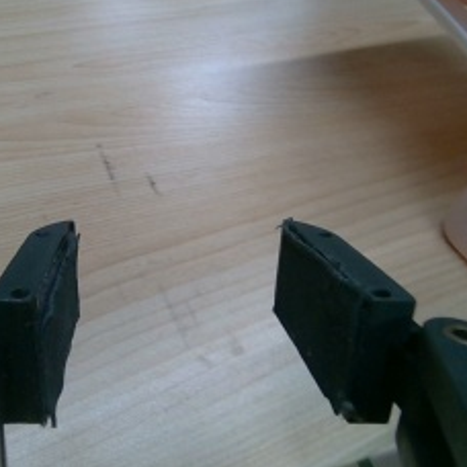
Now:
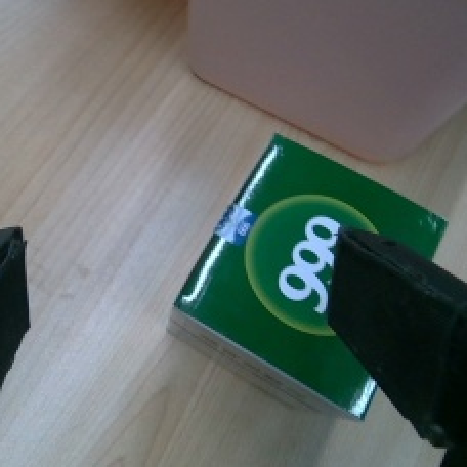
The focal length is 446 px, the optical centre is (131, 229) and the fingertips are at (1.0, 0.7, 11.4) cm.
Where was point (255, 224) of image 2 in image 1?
out of view
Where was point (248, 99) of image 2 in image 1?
out of view
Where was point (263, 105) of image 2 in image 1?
out of view
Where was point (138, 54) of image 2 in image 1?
[387, 186]
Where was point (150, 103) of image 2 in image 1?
[382, 234]
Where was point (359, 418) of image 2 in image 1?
out of view
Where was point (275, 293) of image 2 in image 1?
out of view
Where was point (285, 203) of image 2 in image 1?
out of view
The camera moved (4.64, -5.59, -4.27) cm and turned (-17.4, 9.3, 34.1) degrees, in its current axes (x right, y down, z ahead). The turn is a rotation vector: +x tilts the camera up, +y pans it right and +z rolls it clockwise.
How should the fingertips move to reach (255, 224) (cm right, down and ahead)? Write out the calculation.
In image 1: out of view, so can't triangulate
Estimated depth ≈ 17.5 cm
Right of the camera = (x − centre x) × depth / focal length = (255 − 131) × 17.5 / 446 = 4.9 cm
Down from the camera = (y − centre y) × depth / focal length = (224 − 229) × 17.5 / 446 = -0.2 cm
Offset = (right, down, depth) − fingertips = (4.9, -0.2, 17.5) − (1.0, 0.7, 11.4) = (3.9, -0.9, 6.1) cm
Between the fingers? no
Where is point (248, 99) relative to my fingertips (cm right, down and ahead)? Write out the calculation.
In image 1: out of view, so can't triangulate
Estimated depth ≈ 27.9 cm
Right of the camera = (x − centre x) × depth / focal length = (248 − 131) × 27.9 / 446 = 7.3 cm
Down from the camera = (y − centre y) × depth / focal length = (99 − 229) × 27.9 / 446 = -8.1 cm
Offset = (right, down, depth) − fingertips = (7.3, -8.1, 27.9) − (1.0, 0.7, 11.4) = (6.3, -8.8, 16.5) cm
Between the fingers? no
